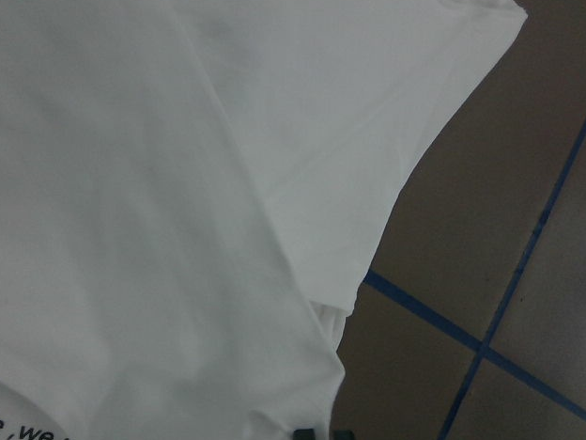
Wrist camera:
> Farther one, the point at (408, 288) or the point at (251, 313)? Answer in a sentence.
Depth comparison of the point at (408, 288) and the point at (251, 313): the farther is the point at (408, 288).
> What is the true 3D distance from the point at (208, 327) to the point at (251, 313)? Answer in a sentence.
The distance from the point at (208, 327) to the point at (251, 313) is 2.2 centimetres.
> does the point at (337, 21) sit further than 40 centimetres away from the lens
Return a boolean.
False
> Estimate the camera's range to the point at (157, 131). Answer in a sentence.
The depth of the point at (157, 131) is 20.2 centimetres.
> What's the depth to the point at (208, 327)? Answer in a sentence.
The camera sees the point at (208, 327) at a depth of 20.7 centimetres.
